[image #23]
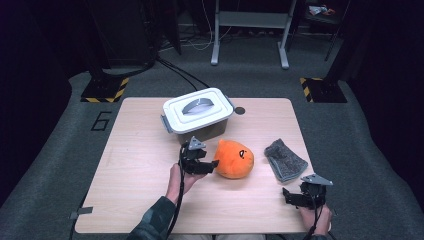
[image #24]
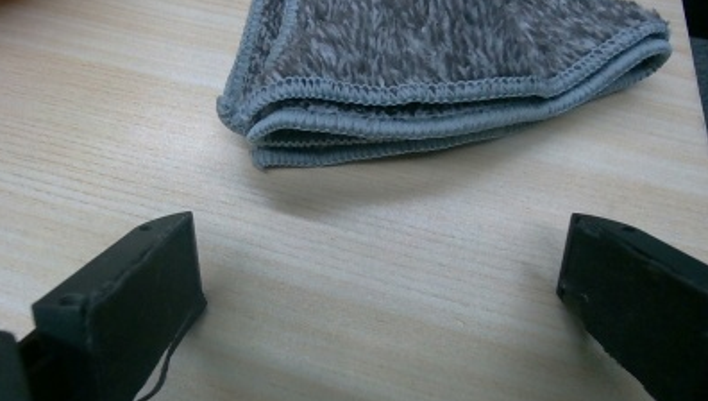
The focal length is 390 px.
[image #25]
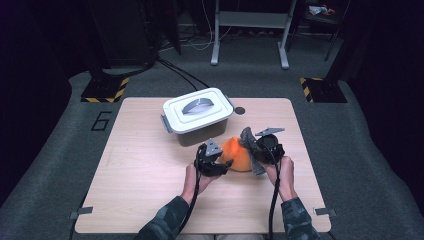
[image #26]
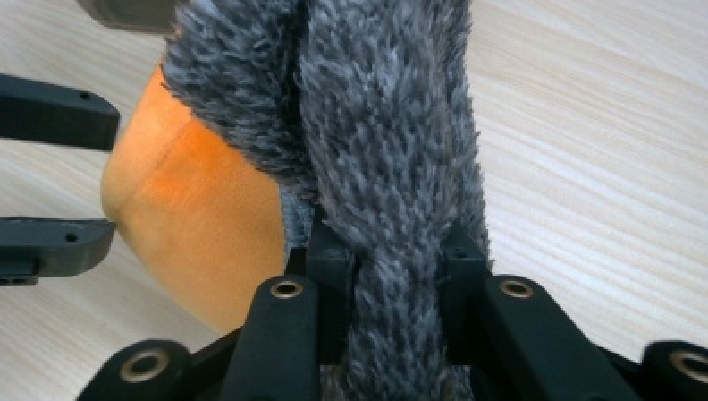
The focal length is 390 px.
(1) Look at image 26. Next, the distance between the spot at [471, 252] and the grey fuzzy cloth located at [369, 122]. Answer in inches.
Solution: around 1.3 inches
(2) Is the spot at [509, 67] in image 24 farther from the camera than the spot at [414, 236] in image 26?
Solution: yes
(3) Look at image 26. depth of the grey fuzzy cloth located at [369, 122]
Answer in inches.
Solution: around 2.8 inches
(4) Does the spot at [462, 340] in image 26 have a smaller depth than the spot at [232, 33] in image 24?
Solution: yes
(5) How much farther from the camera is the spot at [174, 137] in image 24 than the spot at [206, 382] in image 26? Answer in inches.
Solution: 2.2 inches
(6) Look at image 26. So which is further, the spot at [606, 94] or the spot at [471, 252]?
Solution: the spot at [606, 94]
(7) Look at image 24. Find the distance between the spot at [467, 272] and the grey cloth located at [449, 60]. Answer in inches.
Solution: around 2.2 inches
